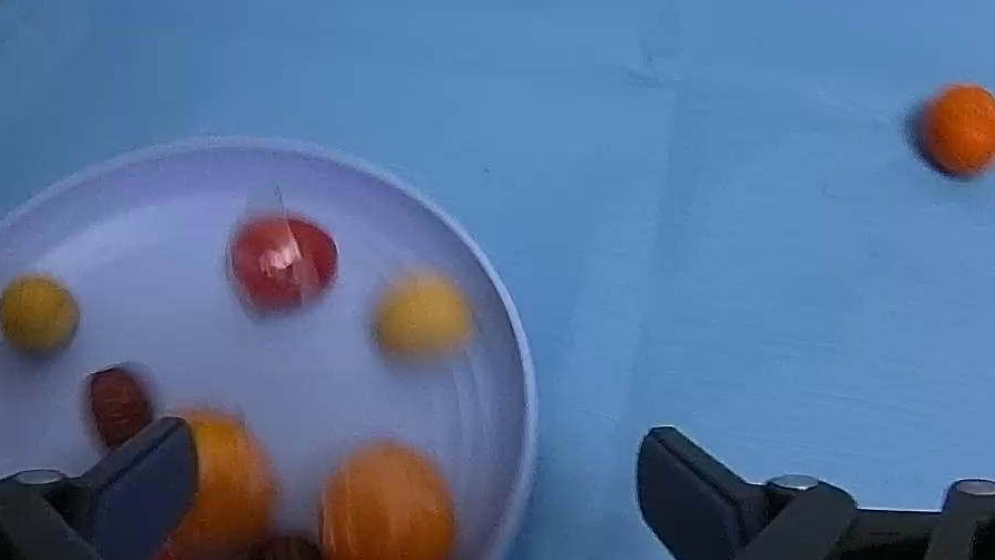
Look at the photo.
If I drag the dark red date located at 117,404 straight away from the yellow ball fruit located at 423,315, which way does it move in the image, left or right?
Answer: left
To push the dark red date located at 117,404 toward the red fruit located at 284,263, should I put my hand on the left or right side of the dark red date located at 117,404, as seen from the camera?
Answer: left
